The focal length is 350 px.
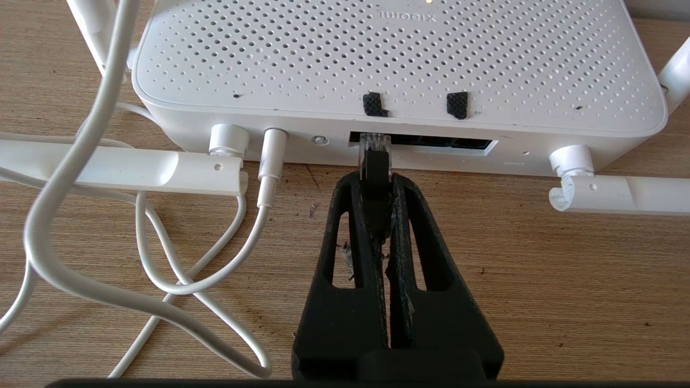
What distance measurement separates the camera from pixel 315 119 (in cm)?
11.8

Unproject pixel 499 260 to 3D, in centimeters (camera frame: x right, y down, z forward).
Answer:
(6.1, 2.5, 13.7)

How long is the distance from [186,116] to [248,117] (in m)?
0.02

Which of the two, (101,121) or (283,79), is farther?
(283,79)

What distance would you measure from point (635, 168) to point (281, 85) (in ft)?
0.54

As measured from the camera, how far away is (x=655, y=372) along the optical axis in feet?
0.41

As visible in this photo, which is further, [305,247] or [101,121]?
[305,247]

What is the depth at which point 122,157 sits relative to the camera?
0.12 m

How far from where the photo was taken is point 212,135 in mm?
122

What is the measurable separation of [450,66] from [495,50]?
20 millimetres

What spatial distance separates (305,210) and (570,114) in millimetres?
104

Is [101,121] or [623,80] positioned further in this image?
[623,80]

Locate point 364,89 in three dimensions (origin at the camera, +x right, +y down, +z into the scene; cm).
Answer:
(0.7, -3.7, 12.1)

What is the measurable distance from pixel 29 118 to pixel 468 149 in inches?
7.22

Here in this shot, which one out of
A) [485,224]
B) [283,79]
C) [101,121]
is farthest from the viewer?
[485,224]

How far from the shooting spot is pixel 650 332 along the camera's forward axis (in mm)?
129

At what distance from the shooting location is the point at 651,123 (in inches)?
4.99

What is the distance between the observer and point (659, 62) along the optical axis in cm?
19.0

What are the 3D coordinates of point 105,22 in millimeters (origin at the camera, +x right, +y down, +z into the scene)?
(-86, -62, 125)

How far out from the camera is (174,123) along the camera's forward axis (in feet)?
0.40

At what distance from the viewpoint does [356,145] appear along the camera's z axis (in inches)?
5.20

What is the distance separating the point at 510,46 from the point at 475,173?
52 millimetres

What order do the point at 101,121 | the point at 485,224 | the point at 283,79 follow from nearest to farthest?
the point at 101,121 → the point at 283,79 → the point at 485,224
